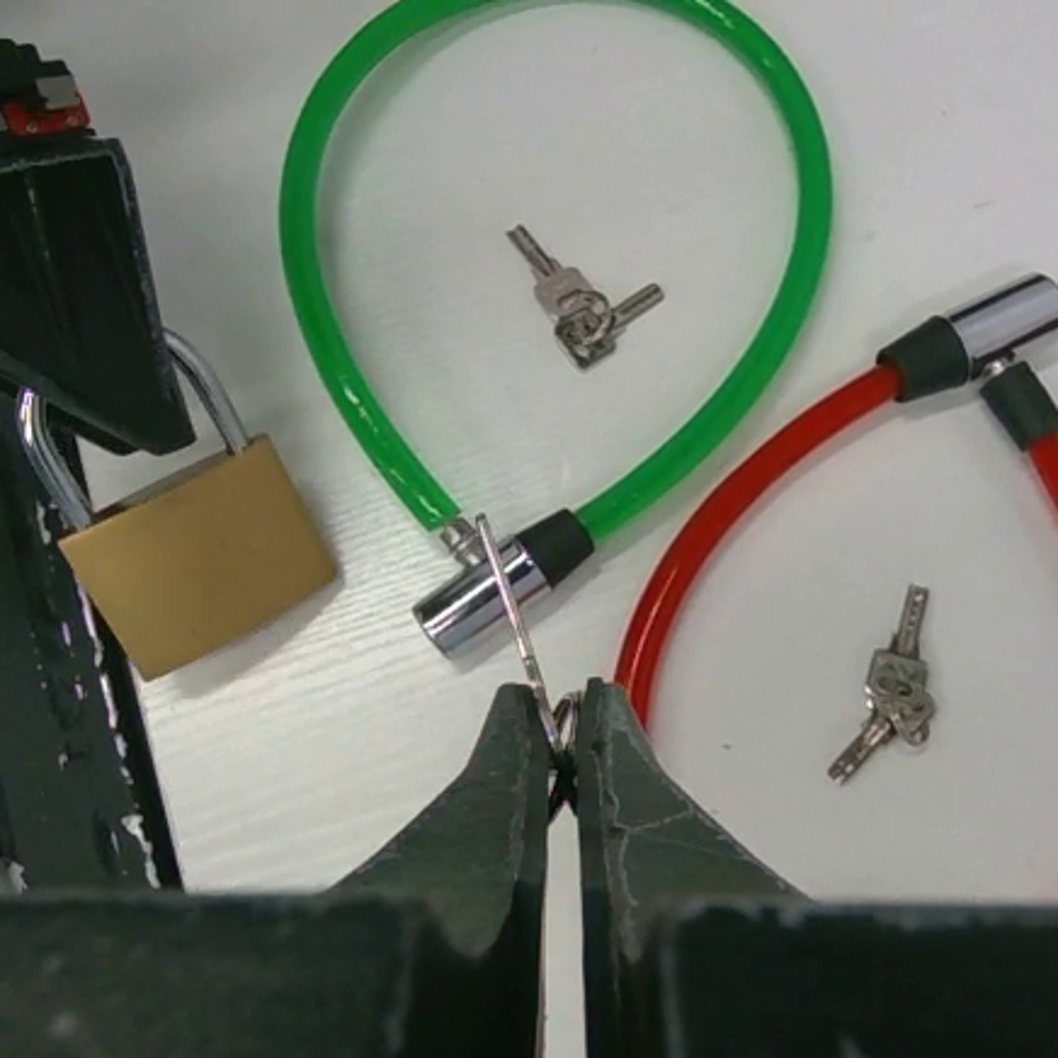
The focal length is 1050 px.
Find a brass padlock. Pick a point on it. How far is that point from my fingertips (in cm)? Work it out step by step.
Where the fingertips would meet: pixel (568, 704), depth ~ 15.0 cm
Brass padlock: pixel (202, 556), depth ~ 31.8 cm
Forward = object depth - fingertip depth = 31.8 - 15.0 = 16.8 cm
Right of the fingertips ~ -11.3 cm
Down from the fingertips ~ -2.6 cm
Total distance = sqrt(forward**2 + right**2 + down**2) = sqrt(16.8**2 + (-11.3)**2 + (-2.6)**2) = 20.4 cm
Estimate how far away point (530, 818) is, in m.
0.095
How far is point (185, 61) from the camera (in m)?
0.383
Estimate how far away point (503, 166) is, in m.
0.373
